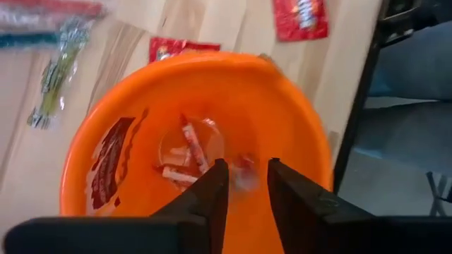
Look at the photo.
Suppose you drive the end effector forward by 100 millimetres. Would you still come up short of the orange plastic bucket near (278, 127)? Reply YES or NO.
NO
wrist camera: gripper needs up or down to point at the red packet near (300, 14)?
up
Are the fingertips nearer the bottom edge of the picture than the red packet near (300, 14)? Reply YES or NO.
YES
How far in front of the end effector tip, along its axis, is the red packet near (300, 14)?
about 219 millimetres
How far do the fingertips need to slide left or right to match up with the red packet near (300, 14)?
79 millimetres to the right
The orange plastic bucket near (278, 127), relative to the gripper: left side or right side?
right
